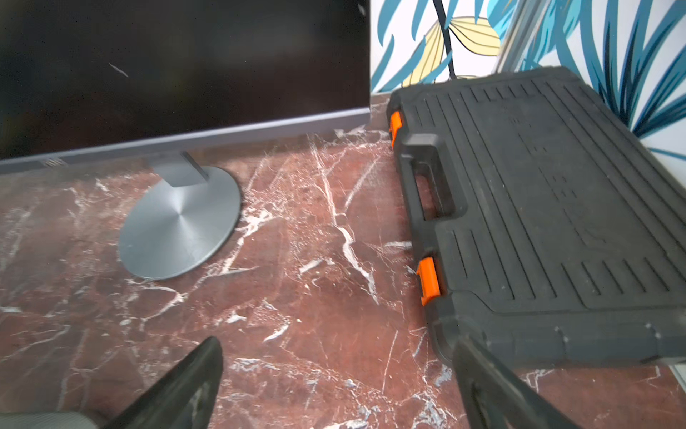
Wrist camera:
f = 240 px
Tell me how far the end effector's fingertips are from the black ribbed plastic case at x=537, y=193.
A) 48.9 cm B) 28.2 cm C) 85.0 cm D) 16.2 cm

B)

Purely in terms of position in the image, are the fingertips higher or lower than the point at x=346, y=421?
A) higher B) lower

A)

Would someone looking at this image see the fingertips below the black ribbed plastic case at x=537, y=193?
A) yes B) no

A)

